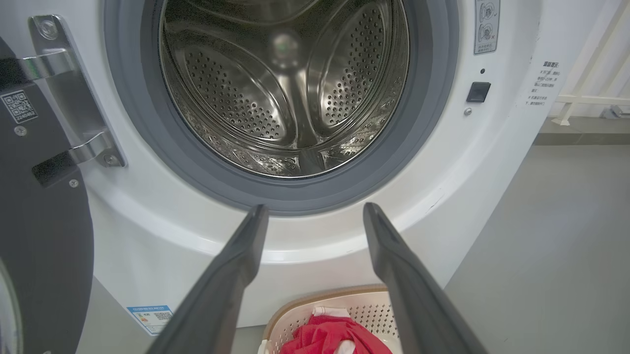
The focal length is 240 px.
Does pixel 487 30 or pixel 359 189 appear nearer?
pixel 487 30

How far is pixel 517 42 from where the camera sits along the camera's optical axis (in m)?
0.231

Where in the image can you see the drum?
[286, 99]

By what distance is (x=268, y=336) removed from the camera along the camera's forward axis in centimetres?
34.8

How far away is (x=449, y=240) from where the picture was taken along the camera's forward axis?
38.1cm

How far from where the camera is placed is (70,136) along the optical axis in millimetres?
208

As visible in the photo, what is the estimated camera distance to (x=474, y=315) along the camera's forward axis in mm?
496

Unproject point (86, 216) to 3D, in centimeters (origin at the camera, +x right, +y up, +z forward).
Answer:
(-21.8, -4.4, 22.3)

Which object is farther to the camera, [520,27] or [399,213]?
[399,213]

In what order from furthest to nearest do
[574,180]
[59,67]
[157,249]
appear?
[574,180] > [157,249] > [59,67]

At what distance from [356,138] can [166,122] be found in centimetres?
23.7

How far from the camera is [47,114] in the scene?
0.595ft

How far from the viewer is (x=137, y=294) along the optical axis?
0.368 metres

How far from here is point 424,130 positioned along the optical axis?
0.917 ft

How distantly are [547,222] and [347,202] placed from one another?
2.596 ft

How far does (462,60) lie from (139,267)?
47.7cm

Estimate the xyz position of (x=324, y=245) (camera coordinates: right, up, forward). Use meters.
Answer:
(0.017, -0.115, 0.369)

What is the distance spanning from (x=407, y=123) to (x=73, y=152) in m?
0.341
